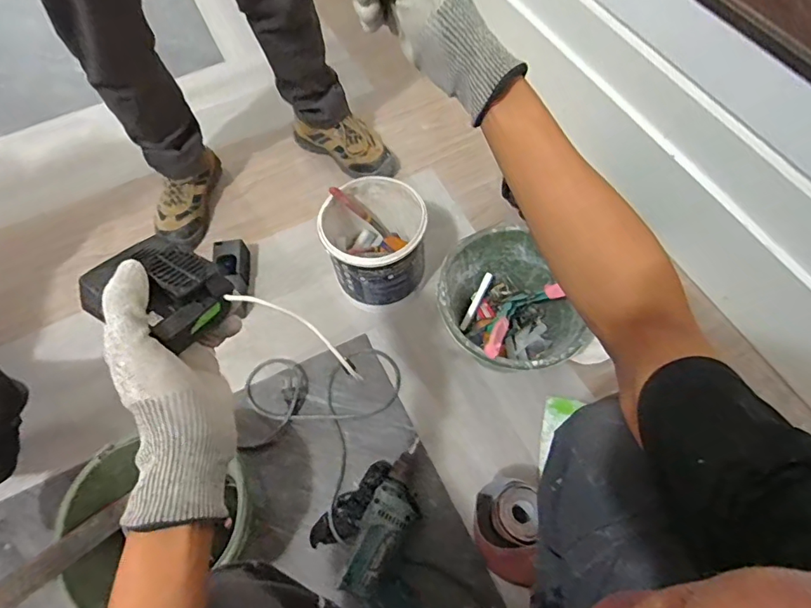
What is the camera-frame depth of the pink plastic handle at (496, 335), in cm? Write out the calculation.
Edge pixels: (506, 316), (488, 357)
Physical size parallel to the image plane ≈ 6.9 cm
Size in the image = sqrt((506 - 488)^2 + (357 - 316)^2) = 45 px
Focal length ≈ 480 px
Depth = focal length * physical size / size in the image = 480 * 6.9 / 45 = 73.6 cm
